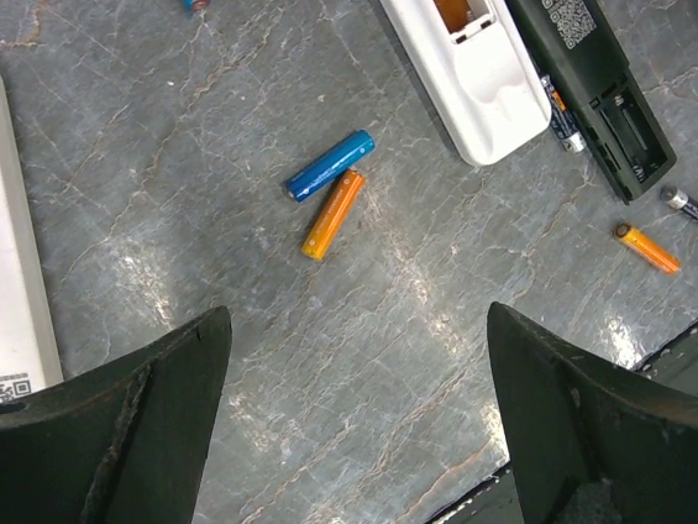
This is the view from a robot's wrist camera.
Q: The black remote — depth?
A: Approximately 22.8 cm
Q: What's the depth of pixel x=100, y=95 in this frame?
A: Approximately 19.4 cm
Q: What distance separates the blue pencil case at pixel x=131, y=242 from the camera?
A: There isn't a blue pencil case in this view.
Q: Estimate how far from the lens pixel x=22, y=272 is.
A: Approximately 18.1 cm
Q: How far are pixel x=452, y=382 and the blue battery at pixel x=330, y=166 from each other?
A: Approximately 12.8 cm
